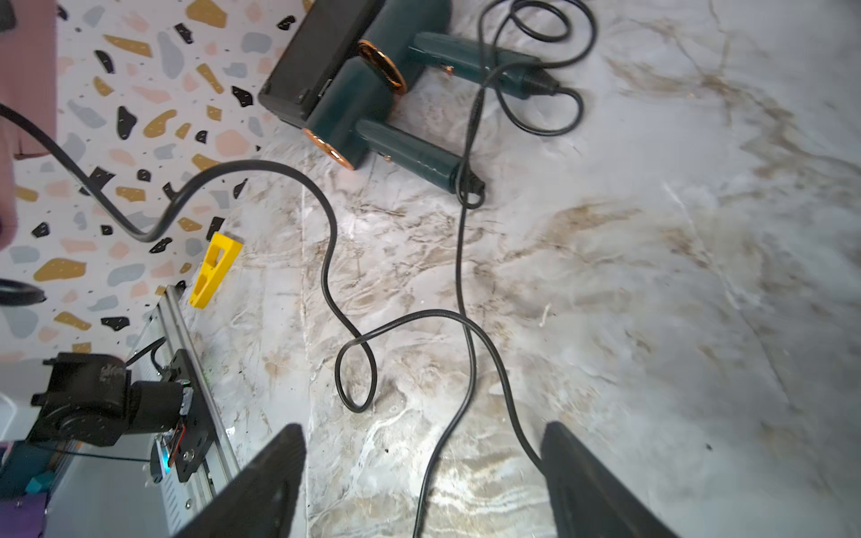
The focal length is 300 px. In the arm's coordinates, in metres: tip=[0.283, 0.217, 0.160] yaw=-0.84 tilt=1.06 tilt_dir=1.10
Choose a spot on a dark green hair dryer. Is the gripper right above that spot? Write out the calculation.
Dark green hair dryer: at (348, 129)
Spot straight below the gripper: (539, 440)
Offset right in the image ≈ -0.155 m
Offset up in the image ≈ 0.305 m
Image right, in the arm's axes = (cos(yaw), sin(yaw)) = (cos(-0.84), sin(-0.84)) = (0.667, -0.745)
Image up, in the arm's axes = (-sin(yaw), cos(yaw)) = (0.745, 0.667)
Move = offset right × image right + offset up × image up = -0.155 × (0.667, -0.745) + 0.305 × (0.745, 0.667) = (0.124, 0.319) m
Goal = tip + move = (0.283, 0.217) + (0.124, 0.319) = (0.407, 0.536) m
Distance to move = √(0.124² + 0.319²) = 0.342 m
Lined up (within 0.02 m)? 0.342 ≥ 0.02, so no
